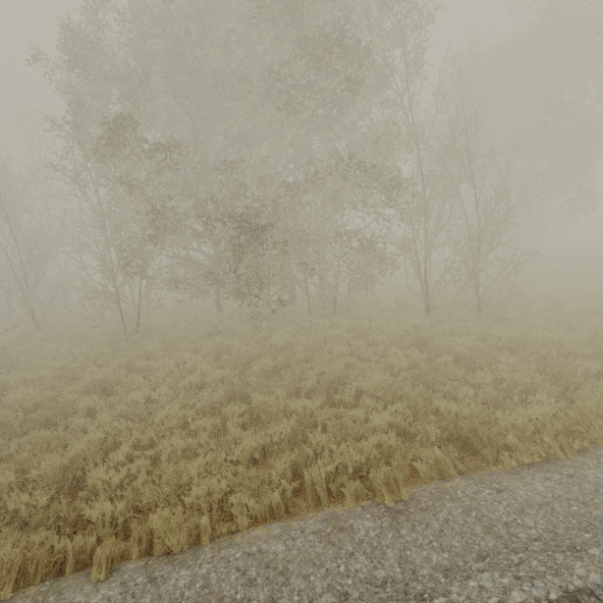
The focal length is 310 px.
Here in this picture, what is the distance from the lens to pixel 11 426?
684 centimetres

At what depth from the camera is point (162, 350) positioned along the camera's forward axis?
12137 millimetres

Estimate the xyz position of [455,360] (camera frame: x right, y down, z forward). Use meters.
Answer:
(4.29, 1.67, 8.75)

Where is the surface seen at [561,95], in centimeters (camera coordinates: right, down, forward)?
(1536, -1214, 1862)

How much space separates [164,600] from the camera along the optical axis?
9.67ft

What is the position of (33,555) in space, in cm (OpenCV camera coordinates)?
(-309, 293, 361)

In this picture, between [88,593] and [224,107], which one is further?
[224,107]

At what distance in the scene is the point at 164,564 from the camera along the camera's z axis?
11.1 feet

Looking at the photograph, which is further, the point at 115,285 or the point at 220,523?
the point at 115,285

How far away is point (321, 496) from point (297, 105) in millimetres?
11485

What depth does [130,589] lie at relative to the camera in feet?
10.2

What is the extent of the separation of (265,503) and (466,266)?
1035 cm

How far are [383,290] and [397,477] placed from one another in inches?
593

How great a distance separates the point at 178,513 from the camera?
12.4 feet

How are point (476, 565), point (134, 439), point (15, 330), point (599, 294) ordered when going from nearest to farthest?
point (476, 565), point (134, 439), point (599, 294), point (15, 330)

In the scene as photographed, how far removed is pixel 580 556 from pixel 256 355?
811 centimetres

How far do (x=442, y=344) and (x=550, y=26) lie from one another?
24.1 metres

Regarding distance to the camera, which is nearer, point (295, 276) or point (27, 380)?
point (27, 380)

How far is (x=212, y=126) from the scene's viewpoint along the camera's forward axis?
495 inches

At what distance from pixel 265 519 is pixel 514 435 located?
3.98 meters

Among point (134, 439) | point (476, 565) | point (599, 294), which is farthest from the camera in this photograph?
point (599, 294)

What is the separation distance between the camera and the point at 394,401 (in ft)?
21.9

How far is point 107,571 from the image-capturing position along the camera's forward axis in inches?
133
